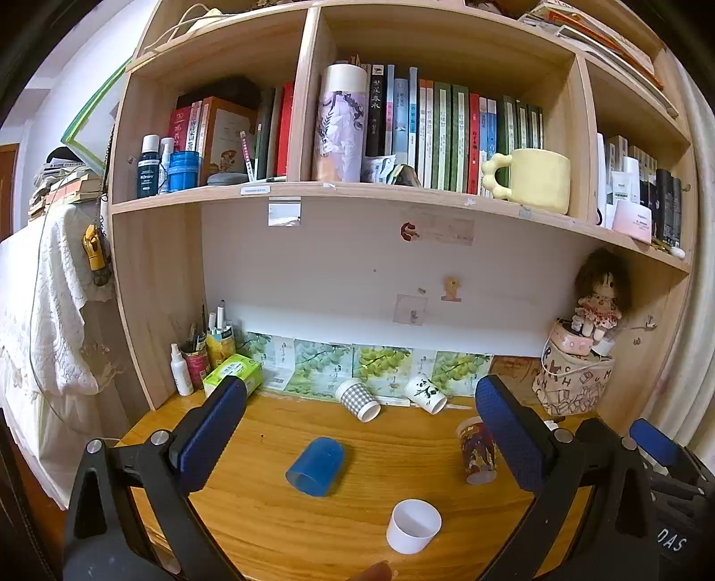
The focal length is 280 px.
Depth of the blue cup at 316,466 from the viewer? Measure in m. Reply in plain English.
Relative to the camera, the blue cup at 316,466 sits at a depth of 0.364 meters.

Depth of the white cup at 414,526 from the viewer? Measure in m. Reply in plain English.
Relative to the camera, the white cup at 414,526 sits at a depth of 0.259 meters.

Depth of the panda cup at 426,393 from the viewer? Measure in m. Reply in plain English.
Relative to the camera, the panda cup at 426,393 sits at a depth of 0.569 meters.

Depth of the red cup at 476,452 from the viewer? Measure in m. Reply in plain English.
Relative to the camera, the red cup at 476,452 sits at a depth of 0.397 meters.

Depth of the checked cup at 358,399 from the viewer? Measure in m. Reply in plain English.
Relative to the camera, the checked cup at 358,399 sits at a depth of 0.542 meters.

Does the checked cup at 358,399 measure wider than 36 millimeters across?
Yes

